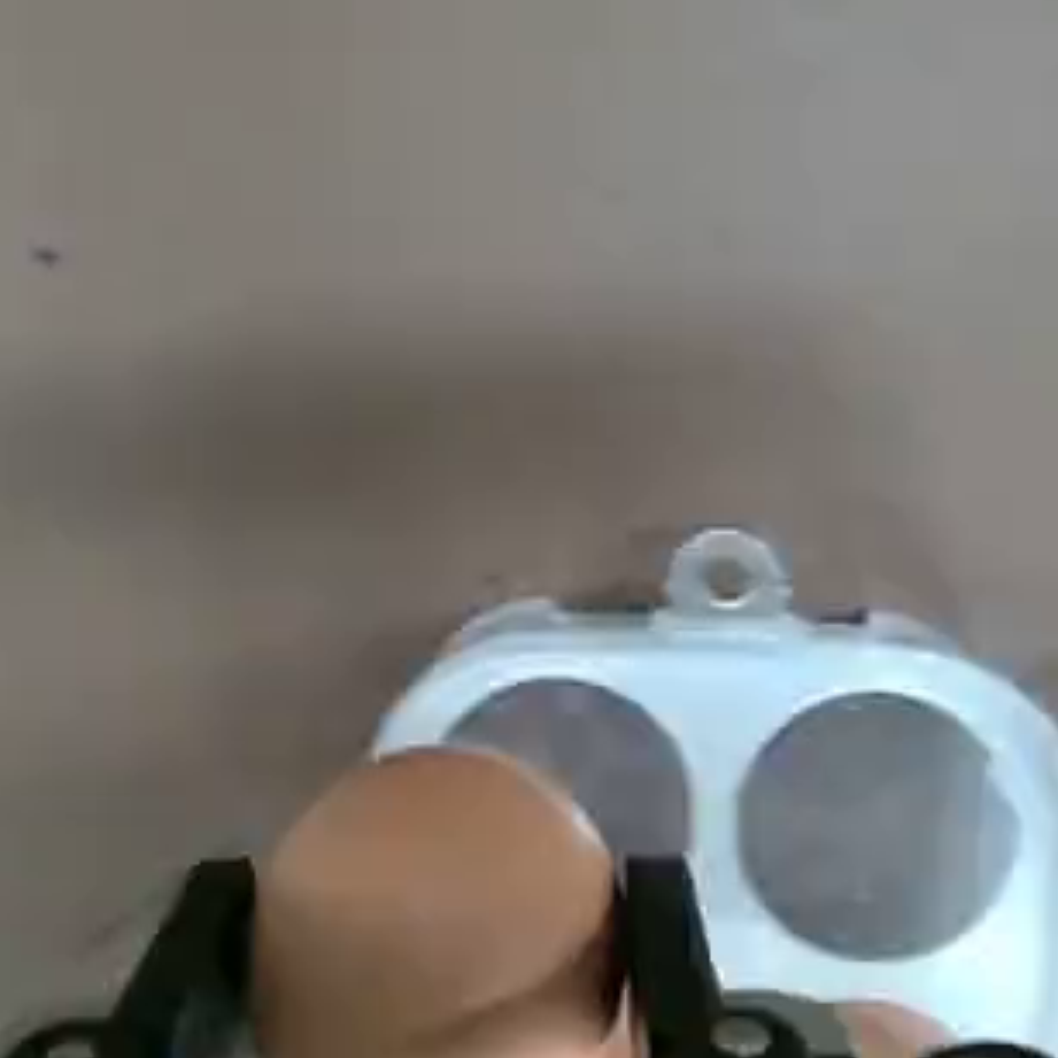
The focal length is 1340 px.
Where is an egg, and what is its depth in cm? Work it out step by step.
Position in the image: (435, 952)
Endpoints: (253, 966), (611, 966)
Span in pixels = 611 - 253 = 358 px
Real span: about 3.6 cm
Distance from the camera = focal length * real span / span in pixels = 1340 * 3.6 / 358 = 13.5 cm
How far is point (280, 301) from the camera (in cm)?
21.7
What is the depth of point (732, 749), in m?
0.192
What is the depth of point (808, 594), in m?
0.216
